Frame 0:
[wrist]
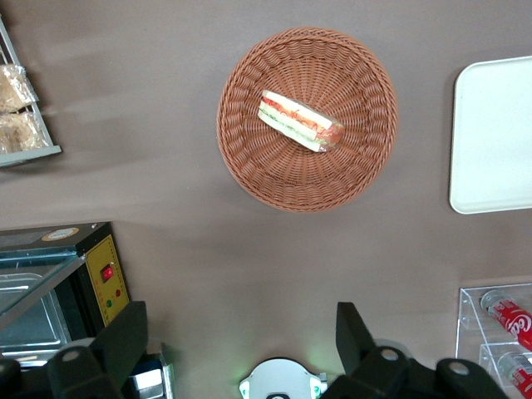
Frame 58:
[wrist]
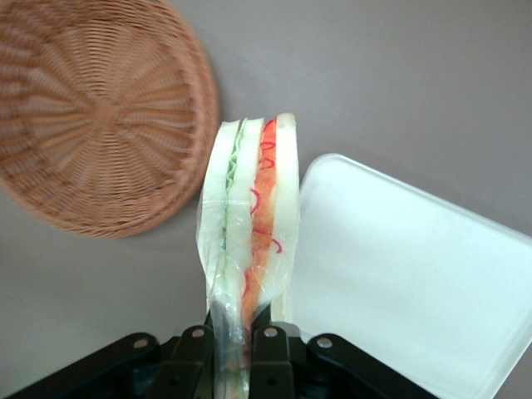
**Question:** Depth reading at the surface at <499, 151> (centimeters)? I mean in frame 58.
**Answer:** 40.1

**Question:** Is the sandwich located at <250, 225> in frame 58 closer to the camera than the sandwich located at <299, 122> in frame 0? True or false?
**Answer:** True.

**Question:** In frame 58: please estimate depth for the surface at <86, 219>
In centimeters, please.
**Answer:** 39.8

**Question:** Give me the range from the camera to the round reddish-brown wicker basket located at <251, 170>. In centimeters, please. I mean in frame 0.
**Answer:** 57.5

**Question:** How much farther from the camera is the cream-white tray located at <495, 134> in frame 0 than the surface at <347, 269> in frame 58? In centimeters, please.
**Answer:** 12.9

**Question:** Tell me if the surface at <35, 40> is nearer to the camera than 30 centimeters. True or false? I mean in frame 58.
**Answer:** False.

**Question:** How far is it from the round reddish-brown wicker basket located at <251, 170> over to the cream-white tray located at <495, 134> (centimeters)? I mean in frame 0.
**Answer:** 43.8

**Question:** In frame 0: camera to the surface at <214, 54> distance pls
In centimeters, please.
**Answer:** 54.8

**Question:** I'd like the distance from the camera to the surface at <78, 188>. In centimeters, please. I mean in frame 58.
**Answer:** 42.1

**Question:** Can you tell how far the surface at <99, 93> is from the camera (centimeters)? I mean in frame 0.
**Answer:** 57.3

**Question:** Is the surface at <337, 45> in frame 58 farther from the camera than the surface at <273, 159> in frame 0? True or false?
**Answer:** False.

